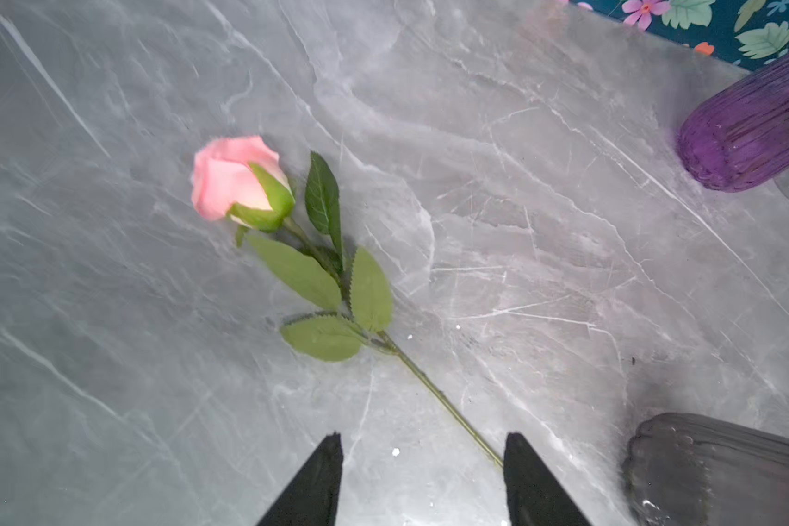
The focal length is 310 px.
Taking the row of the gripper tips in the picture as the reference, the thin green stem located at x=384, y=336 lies above it.
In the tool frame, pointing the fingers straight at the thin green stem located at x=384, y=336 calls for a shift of 0.029m left and 0.050m down.
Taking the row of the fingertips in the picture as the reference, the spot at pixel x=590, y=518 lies below it.
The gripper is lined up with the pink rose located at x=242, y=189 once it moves 0.111m left and 0.046m up.
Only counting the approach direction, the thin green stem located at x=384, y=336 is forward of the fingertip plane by 0.122m.
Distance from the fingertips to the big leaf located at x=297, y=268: 0.152m.
